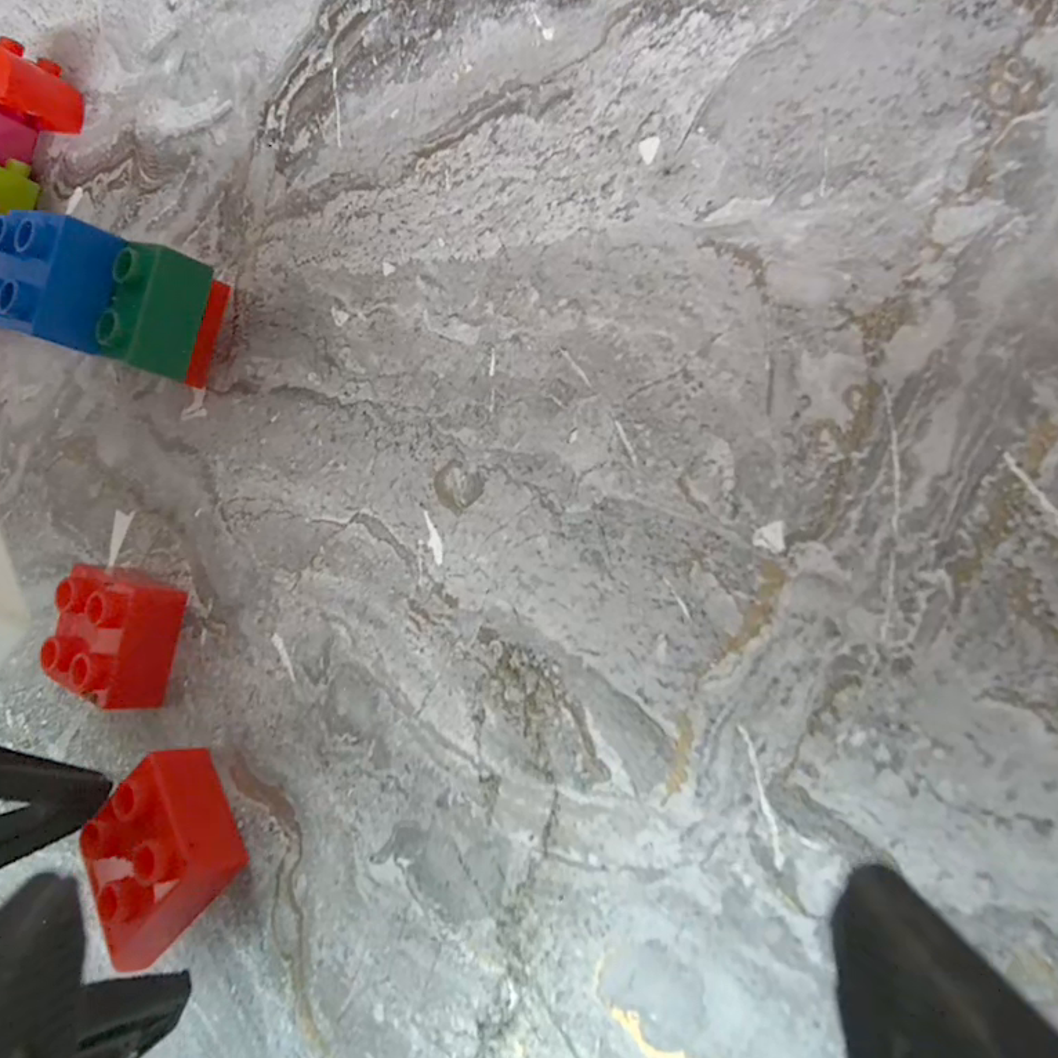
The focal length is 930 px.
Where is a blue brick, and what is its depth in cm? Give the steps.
Pixel: (43, 290)
Endpoints: (31, 333), (62, 216)
Span in pixels = √((62 - 31)² + (333 - 216)²) = 121 px
Actual span ≈ 3.1 cm
Depth = focal length × actual span / span in pixels = 930 × 3.1 / 121 = 23.8 cm
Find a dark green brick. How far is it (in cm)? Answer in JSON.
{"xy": [163, 285], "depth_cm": 25.8}
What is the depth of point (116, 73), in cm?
36.7
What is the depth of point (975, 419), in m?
0.165
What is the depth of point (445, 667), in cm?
21.9
